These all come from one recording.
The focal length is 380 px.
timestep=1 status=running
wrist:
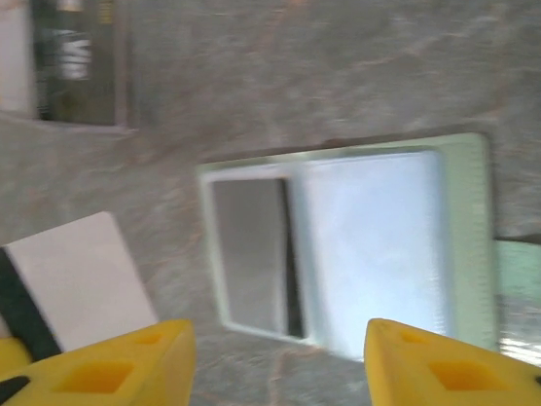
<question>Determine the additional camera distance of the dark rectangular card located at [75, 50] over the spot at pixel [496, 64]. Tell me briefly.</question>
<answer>Estimated 11.7 cm.</answer>
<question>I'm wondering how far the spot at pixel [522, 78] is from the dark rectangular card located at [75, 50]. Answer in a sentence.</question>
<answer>My estimate is 25.3 cm.</answer>
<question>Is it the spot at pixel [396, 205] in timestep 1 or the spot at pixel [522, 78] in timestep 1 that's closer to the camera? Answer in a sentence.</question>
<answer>It's the spot at pixel [522, 78] in timestep 1.</answer>
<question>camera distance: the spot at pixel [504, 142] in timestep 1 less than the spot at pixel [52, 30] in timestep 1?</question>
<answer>yes</answer>
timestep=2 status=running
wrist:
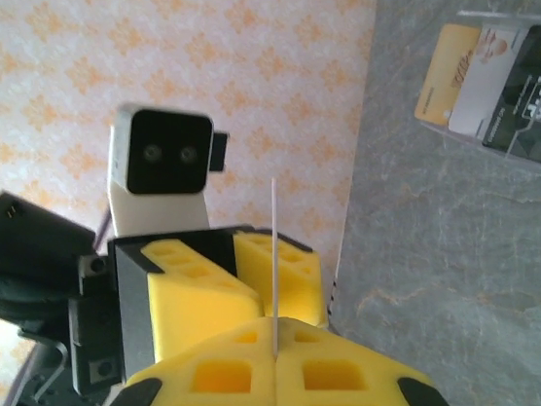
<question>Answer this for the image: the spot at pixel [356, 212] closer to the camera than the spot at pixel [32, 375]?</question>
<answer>no</answer>
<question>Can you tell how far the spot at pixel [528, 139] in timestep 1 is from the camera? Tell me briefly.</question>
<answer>Roughly 13.0 cm from the viewpoint.</answer>
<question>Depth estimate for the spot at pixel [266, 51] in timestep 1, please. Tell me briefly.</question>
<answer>19.0 cm from the camera.</answer>
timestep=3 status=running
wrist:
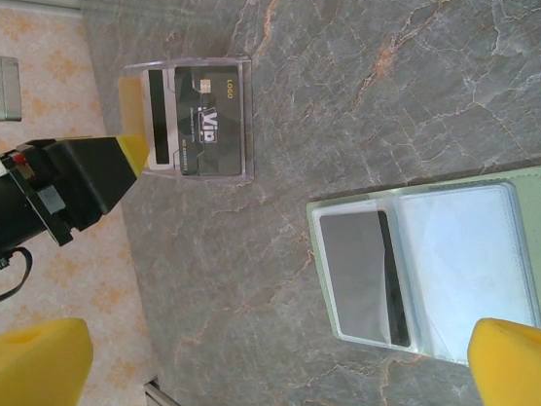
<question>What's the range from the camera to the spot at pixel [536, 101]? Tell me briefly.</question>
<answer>16.5 cm or so.</answer>
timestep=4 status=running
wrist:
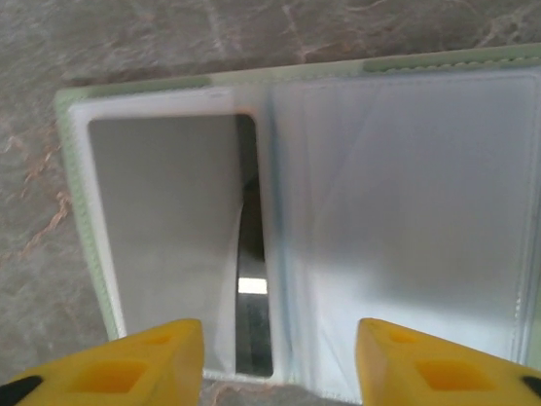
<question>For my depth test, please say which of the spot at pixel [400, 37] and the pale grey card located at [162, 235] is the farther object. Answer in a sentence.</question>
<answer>The farther one is the pale grey card located at [162, 235].</answer>
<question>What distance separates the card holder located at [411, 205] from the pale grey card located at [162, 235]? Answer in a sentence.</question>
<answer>It comes to 7.7 cm.</answer>
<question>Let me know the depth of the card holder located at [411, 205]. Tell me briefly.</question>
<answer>About 10.3 cm.</answer>
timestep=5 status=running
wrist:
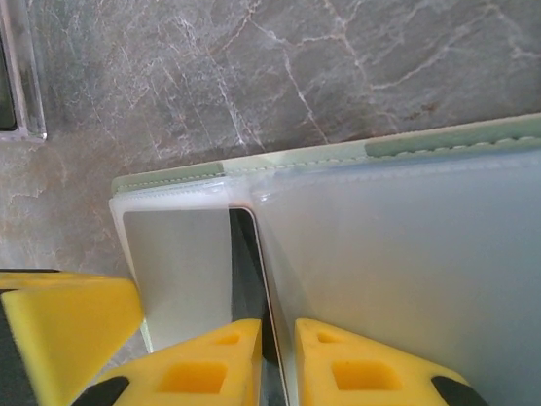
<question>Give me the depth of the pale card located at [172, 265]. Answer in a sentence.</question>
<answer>Its depth is about 12.0 cm.</answer>
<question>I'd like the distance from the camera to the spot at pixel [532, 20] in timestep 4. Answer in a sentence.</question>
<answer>It's roughly 8.3 cm from the lens.</answer>
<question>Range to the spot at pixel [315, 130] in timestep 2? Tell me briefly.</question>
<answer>71.6 cm from the camera.</answer>
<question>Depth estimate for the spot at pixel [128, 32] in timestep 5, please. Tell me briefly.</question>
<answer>About 11.5 cm from the camera.</answer>
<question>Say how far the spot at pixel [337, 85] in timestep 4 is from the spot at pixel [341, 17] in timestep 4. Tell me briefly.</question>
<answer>approx 1.7 cm</answer>
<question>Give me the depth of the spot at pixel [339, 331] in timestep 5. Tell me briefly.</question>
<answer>8.1 cm from the camera.</answer>
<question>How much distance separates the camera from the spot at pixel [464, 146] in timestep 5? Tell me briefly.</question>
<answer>6.1 cm from the camera.</answer>
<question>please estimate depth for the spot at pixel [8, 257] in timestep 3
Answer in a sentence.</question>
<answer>It's roughly 27.0 cm from the lens.</answer>
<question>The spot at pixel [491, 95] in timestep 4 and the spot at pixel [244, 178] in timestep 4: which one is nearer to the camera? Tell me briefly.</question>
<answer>Should be the spot at pixel [491, 95] in timestep 4.</answer>
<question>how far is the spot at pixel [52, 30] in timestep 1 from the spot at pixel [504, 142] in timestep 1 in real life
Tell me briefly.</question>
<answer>26.5 cm</answer>
